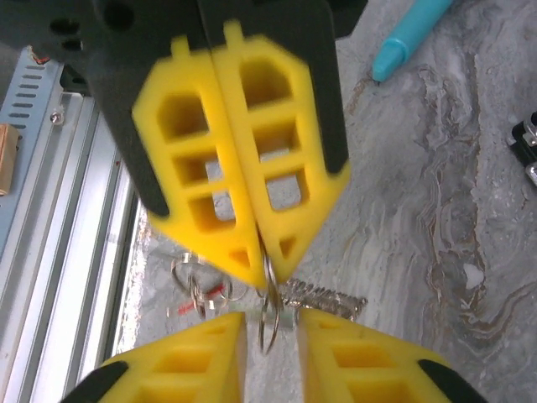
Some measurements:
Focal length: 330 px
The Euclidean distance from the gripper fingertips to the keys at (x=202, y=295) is 18 cm.
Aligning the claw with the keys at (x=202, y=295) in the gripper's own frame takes 5 cm to the left and 11 cm down.
